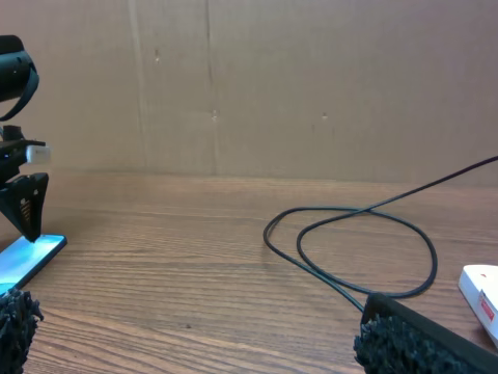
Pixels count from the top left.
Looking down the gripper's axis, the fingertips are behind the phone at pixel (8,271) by 259 mm.
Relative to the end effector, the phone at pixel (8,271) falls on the left.
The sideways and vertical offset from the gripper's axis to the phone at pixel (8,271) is 239 mm left and 198 mm down.
